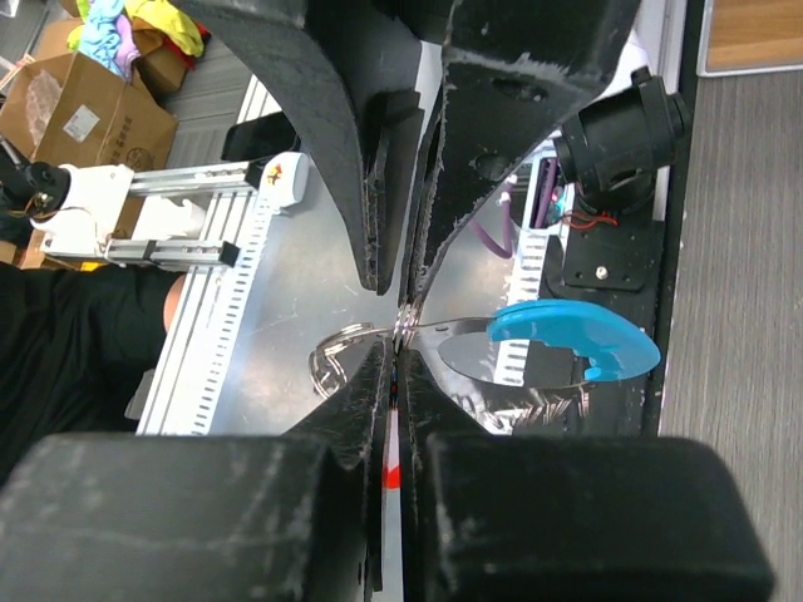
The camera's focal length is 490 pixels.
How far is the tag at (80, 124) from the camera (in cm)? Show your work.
Actual size ≈ 12.4 cm
Endpoints: (71, 136), (91, 111)
Size in pixels = √((91 − 71)² + (136 − 111)²) = 32 px
Distance from the camera = focal length × actual size / size in pixels = 490 × 12.4 / 32 = 189.9 cm
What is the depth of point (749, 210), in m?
0.408
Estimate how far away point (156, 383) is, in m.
0.660
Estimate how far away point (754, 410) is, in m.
0.367
